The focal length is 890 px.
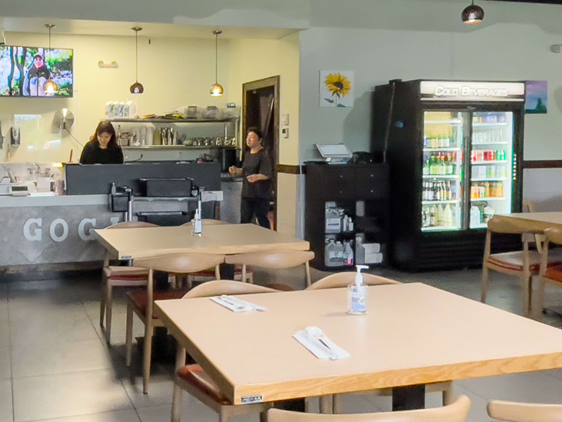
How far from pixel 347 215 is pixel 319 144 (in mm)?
799

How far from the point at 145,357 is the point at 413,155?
4949 mm

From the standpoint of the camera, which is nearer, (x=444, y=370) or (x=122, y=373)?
(x=444, y=370)

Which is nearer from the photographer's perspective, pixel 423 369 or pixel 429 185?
pixel 423 369

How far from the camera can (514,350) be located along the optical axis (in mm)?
2528

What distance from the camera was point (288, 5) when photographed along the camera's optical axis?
9134 mm

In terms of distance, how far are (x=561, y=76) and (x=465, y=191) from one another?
216 cm

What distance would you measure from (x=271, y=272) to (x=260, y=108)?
2954 millimetres

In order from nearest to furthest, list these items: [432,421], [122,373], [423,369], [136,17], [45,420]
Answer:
[432,421], [423,369], [45,420], [122,373], [136,17]

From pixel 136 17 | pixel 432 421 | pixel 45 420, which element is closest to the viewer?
pixel 432 421

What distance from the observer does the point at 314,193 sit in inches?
364

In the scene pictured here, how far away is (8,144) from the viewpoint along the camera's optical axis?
38.6ft

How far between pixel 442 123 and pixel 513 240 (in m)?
1.71

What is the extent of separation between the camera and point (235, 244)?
517 centimetres

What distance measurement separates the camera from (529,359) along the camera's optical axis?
2.47 meters

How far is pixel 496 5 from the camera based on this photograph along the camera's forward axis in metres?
10.0

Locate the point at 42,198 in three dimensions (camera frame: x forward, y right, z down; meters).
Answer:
(8.44, -2.19, -0.11)

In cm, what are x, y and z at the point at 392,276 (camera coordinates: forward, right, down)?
(875, 110, 65)

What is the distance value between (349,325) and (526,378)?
236 centimetres

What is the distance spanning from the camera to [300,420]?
200 cm

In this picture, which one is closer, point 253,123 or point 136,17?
point 136,17

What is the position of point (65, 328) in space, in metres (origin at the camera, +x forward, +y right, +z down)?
(6.37, -1.52, 0.83)

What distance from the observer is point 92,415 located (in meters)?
4.39
